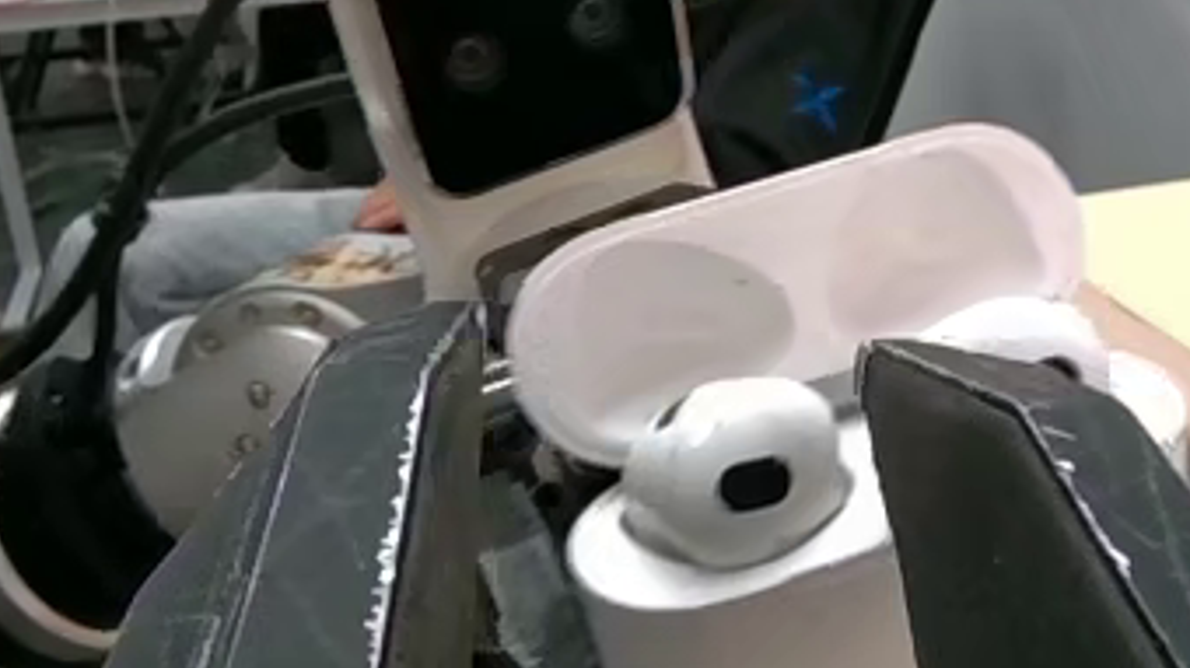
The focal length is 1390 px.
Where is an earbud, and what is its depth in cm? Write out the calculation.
Location: (733, 477)
Endpoints: (624, 473), (845, 473)
Size in pixels = 845 - 624 = 221 px
Physical size ~ 2.2 cm
Distance from the camera = focal length * physical size / size in pixels = 1390 * 2.2 / 221 = 13.8 cm
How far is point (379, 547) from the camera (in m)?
0.065
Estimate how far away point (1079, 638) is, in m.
0.067
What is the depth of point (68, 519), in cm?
28.6
